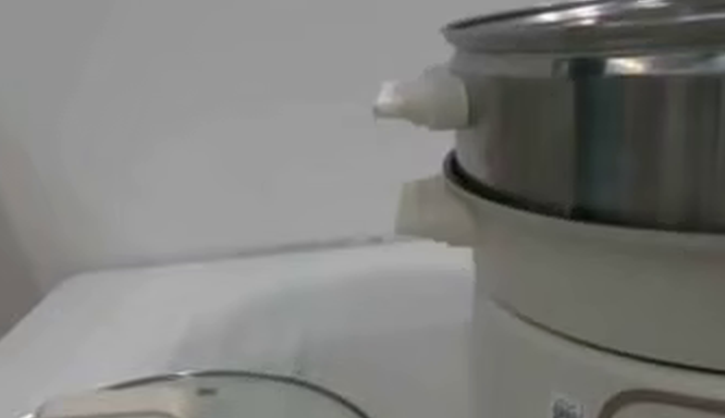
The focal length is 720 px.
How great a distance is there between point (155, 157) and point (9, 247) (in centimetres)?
20.3

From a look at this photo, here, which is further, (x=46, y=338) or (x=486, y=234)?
(x=46, y=338)

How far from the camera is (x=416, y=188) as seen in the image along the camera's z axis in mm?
401

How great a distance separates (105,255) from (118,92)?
0.18 metres

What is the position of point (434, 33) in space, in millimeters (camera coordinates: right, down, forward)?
(66, -163, 706)

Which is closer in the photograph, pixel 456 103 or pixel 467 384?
pixel 456 103

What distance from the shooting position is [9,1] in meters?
0.70

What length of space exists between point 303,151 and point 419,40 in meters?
0.15

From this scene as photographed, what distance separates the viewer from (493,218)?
0.33 metres

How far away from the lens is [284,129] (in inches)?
28.90

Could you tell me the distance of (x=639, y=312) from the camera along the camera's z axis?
287mm

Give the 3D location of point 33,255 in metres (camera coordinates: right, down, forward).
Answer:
(-0.368, 0.052, 0.775)

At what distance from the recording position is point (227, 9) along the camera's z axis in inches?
27.65

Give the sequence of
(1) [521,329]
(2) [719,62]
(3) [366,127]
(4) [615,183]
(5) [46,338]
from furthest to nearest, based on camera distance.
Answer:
(3) [366,127] → (5) [46,338] → (1) [521,329] → (4) [615,183] → (2) [719,62]

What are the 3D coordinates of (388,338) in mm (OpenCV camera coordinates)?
(19, 99, 542)

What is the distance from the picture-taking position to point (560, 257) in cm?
30.4

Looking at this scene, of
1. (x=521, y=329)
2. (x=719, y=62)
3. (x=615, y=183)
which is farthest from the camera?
(x=521, y=329)

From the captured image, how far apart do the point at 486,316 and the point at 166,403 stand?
17.0cm

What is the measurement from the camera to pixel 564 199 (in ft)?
0.97

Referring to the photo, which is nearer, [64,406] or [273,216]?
[64,406]

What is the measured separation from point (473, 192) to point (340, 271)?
1.203 ft

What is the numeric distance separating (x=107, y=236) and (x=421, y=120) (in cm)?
51.6

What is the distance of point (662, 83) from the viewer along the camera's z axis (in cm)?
25.9
